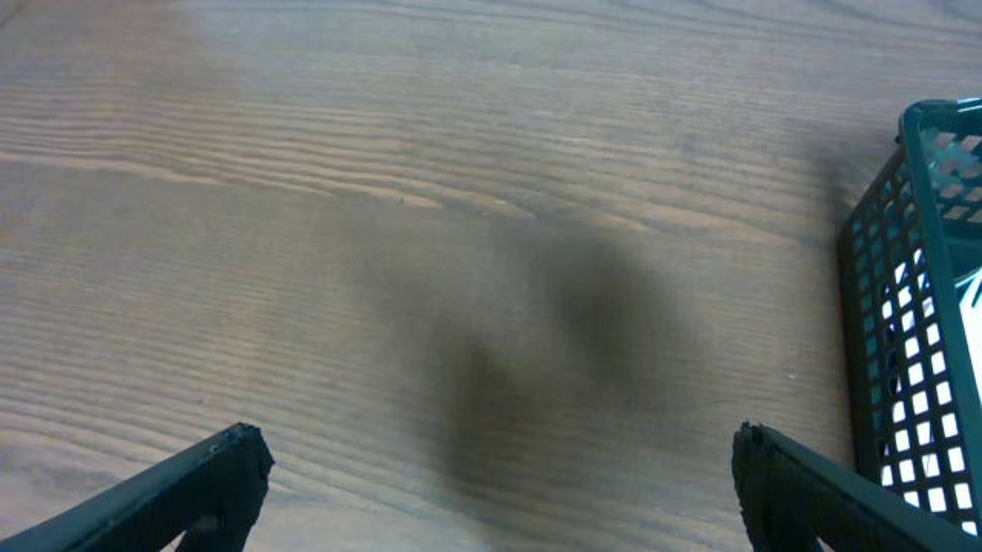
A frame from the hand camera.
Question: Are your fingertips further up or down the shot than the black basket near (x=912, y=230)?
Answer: In the shot, the fingertips appear further down.

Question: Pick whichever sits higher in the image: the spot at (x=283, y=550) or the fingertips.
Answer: In the image, the fingertips appear higher than the spot at (x=283, y=550).

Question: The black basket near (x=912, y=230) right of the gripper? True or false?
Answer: True.

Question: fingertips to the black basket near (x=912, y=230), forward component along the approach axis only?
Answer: 0.140 meters more.

